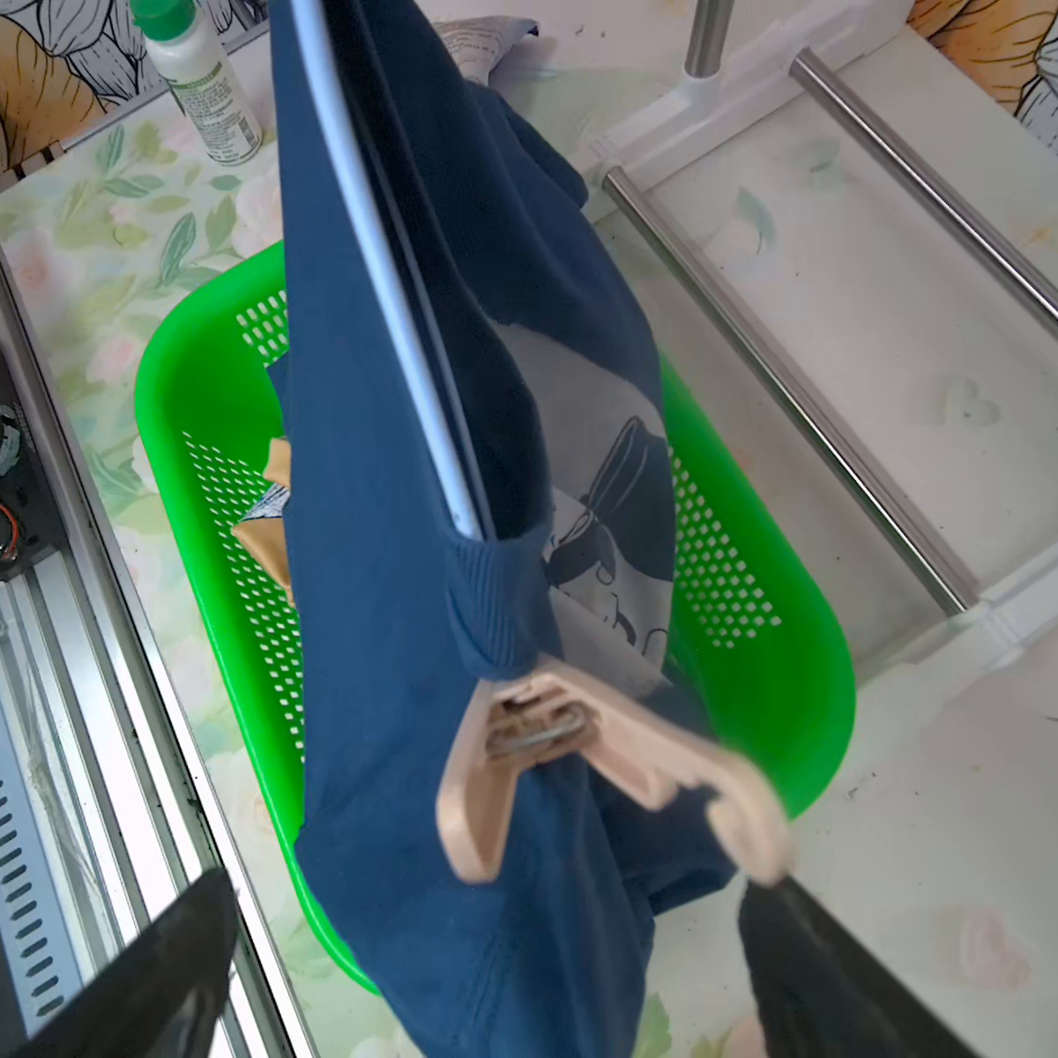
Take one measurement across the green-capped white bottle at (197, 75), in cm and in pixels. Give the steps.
Physical size ≈ 4.8 cm
Opposite edges: (169, 89), (229, 61)
Size in pixels = sqrt((229 - 169)^2 + (89 - 61)^2) = 66 px
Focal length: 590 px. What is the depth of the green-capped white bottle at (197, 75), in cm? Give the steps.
Distance from the camera = focal length * physical size / size in pixels = 590 * 4.8 / 66 = 42.9 cm
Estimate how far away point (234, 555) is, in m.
0.322
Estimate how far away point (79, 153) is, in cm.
52.0
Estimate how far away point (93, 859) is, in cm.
37.0
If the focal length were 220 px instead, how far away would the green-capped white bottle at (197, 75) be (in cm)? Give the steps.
Distance from the camera = focal length * physical size / size in pixels = 220 * 4.8 / 66 = 16.0 cm
